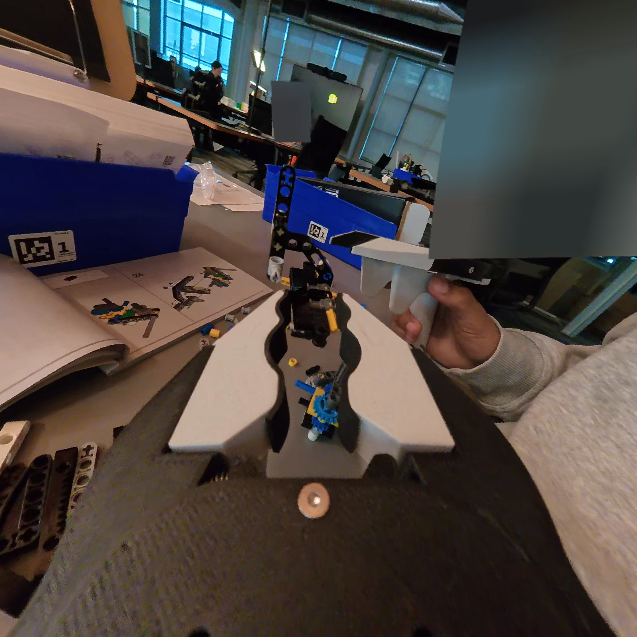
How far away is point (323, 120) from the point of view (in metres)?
2.084

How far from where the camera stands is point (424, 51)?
450.3cm

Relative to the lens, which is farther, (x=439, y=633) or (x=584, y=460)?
(x=584, y=460)

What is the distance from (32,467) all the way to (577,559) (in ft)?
0.912

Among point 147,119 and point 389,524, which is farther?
point 147,119

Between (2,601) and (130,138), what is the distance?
11.17 inches

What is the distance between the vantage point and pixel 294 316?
0.134 metres

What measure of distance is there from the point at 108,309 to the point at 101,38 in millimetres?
352

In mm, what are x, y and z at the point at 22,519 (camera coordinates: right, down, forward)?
(-125, 85, 113)

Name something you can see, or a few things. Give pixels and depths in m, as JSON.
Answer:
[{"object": "open instruction booklet", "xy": [144, 303], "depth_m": 0.245}, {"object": "black-and-yellow lego assembly", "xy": [310, 307], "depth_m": 0.141}]

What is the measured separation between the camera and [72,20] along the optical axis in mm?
294

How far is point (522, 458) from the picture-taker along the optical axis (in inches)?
7.79

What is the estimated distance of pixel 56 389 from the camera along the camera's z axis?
0.165 metres

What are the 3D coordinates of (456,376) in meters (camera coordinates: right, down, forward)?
(0.141, 0.059, 0.274)

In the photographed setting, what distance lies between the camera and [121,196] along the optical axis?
24.1 centimetres

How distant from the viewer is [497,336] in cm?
25.4

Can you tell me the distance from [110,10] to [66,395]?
462 millimetres

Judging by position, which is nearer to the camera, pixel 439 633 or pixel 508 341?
pixel 439 633
